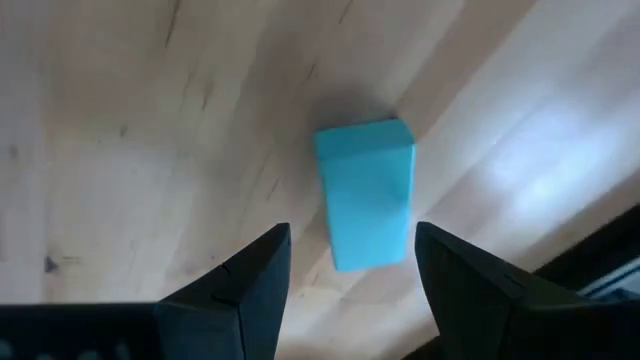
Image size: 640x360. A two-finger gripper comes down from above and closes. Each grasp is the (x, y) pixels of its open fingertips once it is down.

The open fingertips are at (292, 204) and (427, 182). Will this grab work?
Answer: Yes

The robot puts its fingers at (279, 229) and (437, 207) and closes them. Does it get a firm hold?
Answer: Yes

